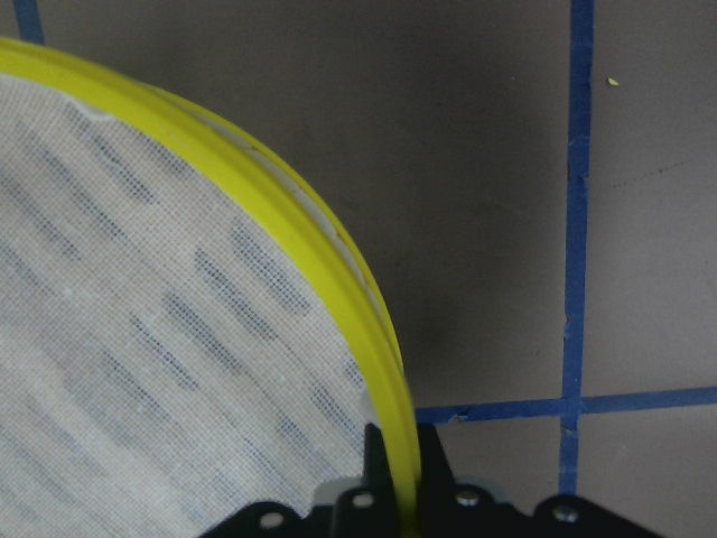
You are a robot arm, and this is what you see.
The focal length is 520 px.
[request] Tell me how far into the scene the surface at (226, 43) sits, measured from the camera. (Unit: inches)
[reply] 8.8 inches
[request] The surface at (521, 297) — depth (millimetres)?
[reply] 256 millimetres
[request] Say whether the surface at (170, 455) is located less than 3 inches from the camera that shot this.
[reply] no
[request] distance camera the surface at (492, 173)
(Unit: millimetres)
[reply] 240 millimetres
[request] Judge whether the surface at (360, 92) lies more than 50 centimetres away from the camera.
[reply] no
